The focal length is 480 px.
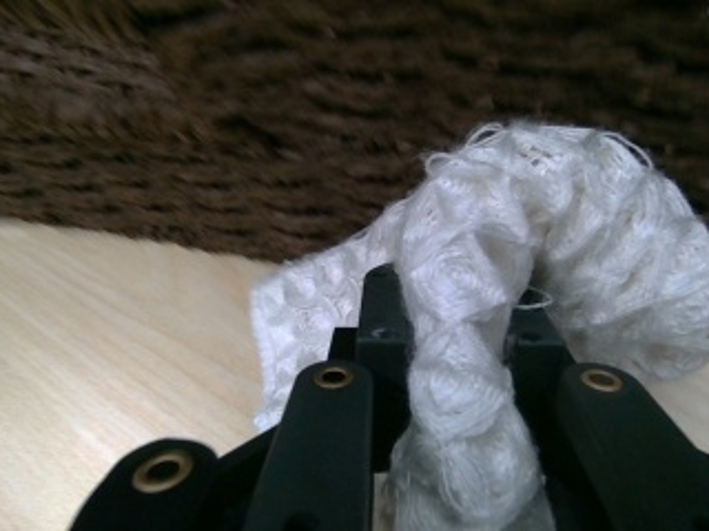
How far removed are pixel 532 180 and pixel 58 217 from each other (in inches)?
6.56

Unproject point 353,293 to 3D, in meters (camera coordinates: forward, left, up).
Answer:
(0.114, 0.000, -0.007)

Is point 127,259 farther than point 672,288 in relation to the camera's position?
Yes

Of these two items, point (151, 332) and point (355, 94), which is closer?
point (355, 94)

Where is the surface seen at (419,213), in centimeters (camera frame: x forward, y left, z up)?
(8.3, -1.1, 0.9)

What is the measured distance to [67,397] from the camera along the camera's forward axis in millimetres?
154

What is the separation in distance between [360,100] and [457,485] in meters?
0.070

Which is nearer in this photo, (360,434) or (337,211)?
(360,434)

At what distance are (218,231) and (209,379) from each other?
47 mm

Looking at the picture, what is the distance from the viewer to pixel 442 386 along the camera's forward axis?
2.83 inches

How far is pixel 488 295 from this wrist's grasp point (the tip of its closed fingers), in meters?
0.035

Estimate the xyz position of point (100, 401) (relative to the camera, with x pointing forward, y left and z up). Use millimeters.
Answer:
(153, 77, -42)

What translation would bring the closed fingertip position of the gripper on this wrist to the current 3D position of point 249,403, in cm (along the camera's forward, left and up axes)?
(3.6, 4.9, -3.3)

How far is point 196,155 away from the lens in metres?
0.124

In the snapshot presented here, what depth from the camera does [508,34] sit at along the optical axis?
0.072 metres

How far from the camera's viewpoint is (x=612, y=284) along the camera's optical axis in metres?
0.078

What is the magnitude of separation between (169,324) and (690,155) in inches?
5.95

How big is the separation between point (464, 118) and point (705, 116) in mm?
41

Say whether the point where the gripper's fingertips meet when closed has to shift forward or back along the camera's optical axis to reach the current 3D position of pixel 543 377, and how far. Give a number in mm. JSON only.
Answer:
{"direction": "back", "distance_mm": 36}

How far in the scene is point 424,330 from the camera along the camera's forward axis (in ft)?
0.258

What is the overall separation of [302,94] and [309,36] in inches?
0.58

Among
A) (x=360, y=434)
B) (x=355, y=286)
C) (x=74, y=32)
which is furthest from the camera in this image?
(x=355, y=286)

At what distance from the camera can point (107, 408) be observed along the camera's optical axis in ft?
0.496

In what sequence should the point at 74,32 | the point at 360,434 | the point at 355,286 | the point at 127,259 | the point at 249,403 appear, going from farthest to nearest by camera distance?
the point at 127,259 → the point at 249,403 → the point at 355,286 → the point at 74,32 → the point at 360,434

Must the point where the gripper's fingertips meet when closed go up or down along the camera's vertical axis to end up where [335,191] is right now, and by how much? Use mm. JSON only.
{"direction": "up", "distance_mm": 28}

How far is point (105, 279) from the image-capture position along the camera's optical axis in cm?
17.3

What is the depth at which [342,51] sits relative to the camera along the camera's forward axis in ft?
0.271
